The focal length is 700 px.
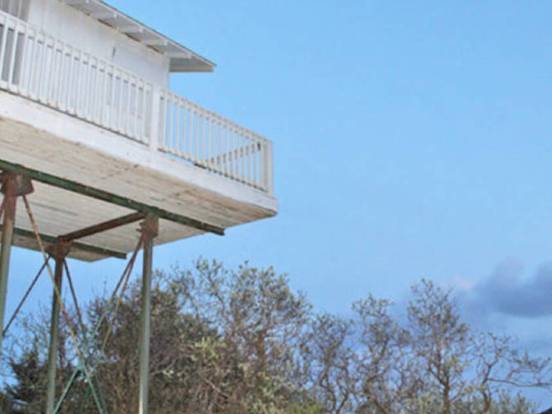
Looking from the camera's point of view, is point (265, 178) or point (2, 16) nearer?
point (2, 16)

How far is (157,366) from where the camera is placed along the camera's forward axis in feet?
56.9

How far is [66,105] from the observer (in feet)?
28.8

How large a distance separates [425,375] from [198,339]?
6879 mm

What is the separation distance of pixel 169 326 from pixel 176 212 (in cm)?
751

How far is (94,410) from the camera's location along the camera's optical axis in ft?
53.2

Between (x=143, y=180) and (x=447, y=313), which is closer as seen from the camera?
(x=143, y=180)

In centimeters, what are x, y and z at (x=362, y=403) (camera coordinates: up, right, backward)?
(-385, 169, -1358)

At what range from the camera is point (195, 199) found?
422 inches

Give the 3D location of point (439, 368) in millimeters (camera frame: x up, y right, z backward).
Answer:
(-2936, 2973, -12571)

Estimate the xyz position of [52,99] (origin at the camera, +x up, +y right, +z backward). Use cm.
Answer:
(134, -278, -870)

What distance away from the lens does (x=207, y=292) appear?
58.7 feet

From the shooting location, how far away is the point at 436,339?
13.0m

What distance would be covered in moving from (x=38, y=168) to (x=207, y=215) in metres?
2.88

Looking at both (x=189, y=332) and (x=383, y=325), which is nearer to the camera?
(x=383, y=325)

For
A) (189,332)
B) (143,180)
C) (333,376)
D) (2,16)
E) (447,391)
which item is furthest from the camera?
(189,332)

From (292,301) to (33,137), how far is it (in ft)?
31.7

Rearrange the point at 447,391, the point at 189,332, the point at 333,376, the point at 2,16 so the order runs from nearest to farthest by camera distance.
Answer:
1. the point at 2,16
2. the point at 447,391
3. the point at 333,376
4. the point at 189,332

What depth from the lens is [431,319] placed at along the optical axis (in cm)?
1331

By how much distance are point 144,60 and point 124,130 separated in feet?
11.9

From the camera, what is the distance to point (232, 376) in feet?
53.6

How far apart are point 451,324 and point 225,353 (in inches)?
218

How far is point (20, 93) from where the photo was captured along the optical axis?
8.22 m
